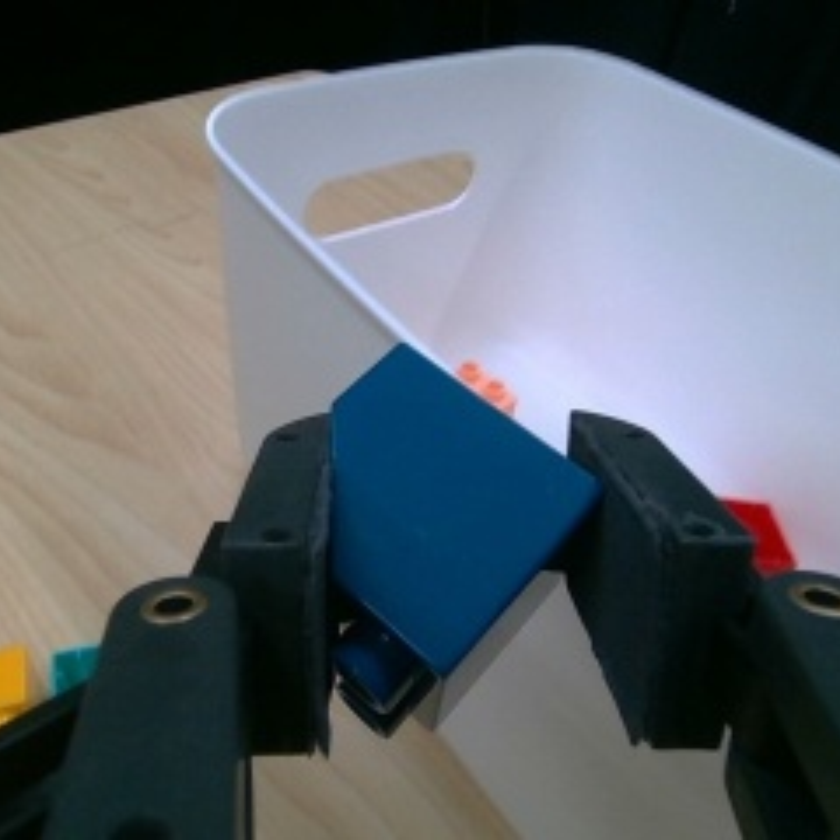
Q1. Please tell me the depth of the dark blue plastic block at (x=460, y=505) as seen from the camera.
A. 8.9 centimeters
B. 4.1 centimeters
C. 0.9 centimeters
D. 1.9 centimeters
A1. A

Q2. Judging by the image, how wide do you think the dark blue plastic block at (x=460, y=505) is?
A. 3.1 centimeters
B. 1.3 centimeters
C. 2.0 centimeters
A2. A

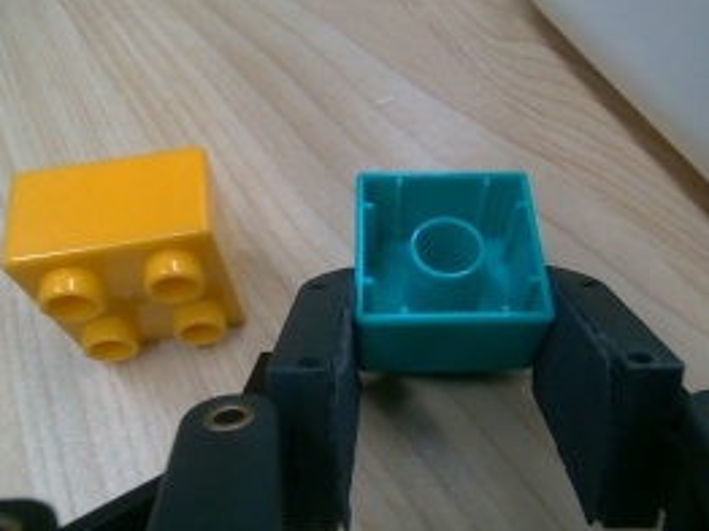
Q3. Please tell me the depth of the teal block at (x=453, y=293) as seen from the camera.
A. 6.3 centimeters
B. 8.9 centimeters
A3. B

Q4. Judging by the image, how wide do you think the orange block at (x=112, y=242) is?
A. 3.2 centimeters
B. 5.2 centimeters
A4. A

